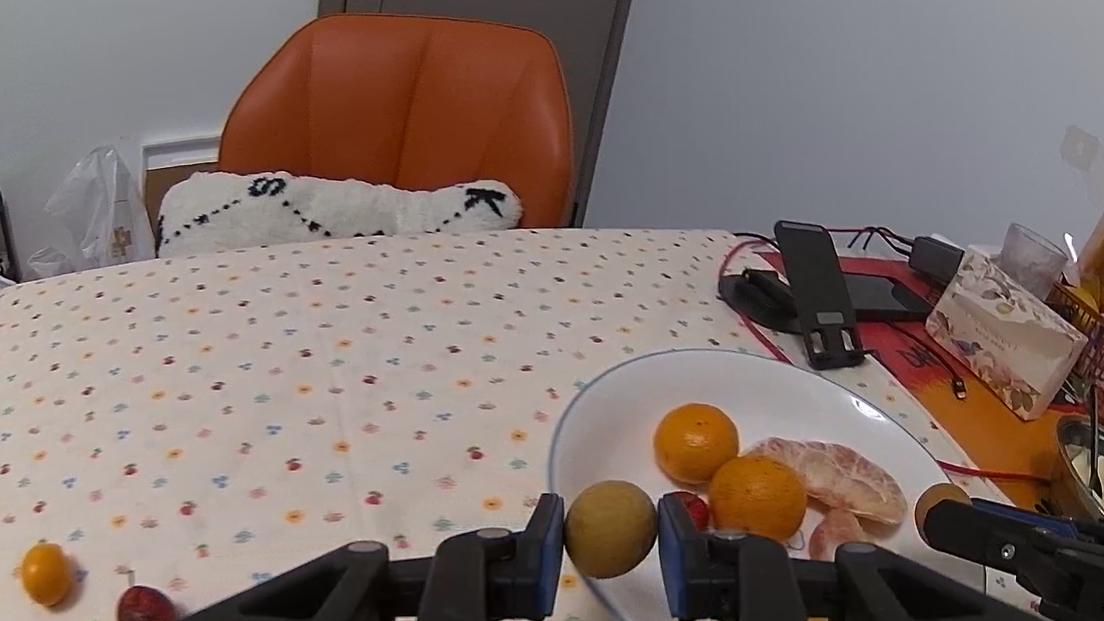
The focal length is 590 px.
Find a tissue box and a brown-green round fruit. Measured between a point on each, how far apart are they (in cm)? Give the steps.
Tissue box: pixel (992, 323), depth: about 43.3 cm
Brown-green round fruit: pixel (610, 531), depth: about 14.1 cm
Difference in the image plane: about 33.7 cm
Depth difference = 43.3 - 14.1 = 29.2 cm
Straight-line distance = sqrt(difference in the image plane^2 + depth difference^2) = sqrt(33.7^2 + 29.2^2) = 44.6 cm
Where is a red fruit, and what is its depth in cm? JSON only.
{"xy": [143, 609], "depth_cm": 14.6}
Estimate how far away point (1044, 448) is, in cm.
39.3
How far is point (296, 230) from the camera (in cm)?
59.5
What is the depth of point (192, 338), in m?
0.291
